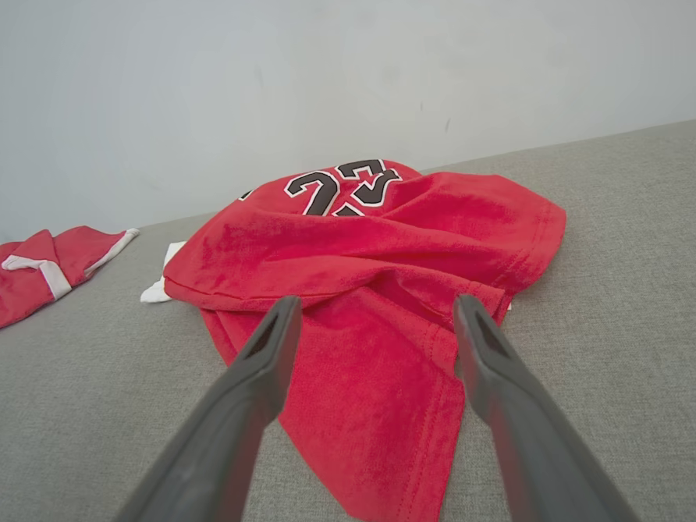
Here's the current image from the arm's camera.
The camera's distance to pixel (31, 210) comes out to 0.869m.
Between pixel (469, 204) and pixel (16, 110), the object deeper in the scene is pixel (16, 110).
The estimated depth of pixel (86, 377) from the camera is 0.304m.
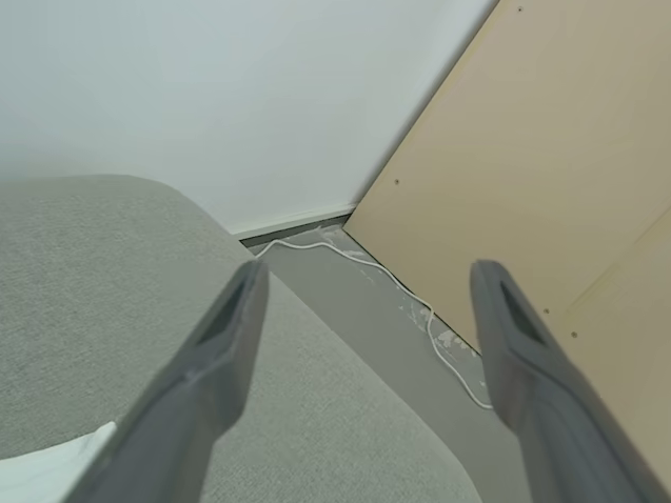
The camera's distance to pixel (306, 293) comes out to 1.152m.
The estimated depth of pixel (337, 183) from the camera is 1.195m.
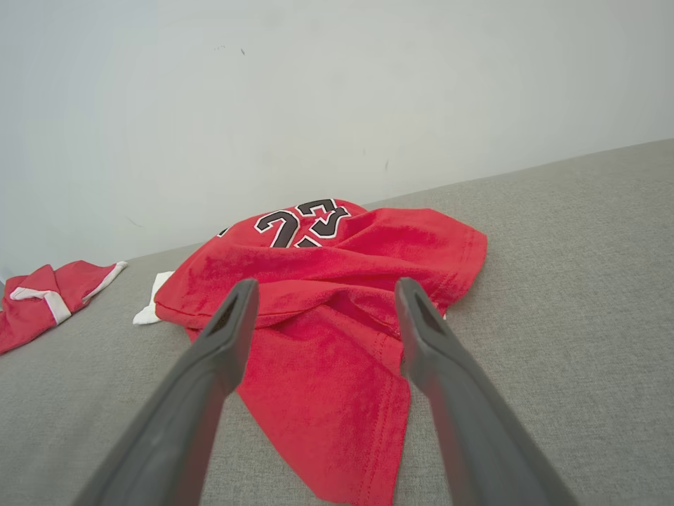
The camera's distance to pixel (280, 57) comes out to 0.531m.
The estimated depth of pixel (291, 312) from the camera is 0.237m.
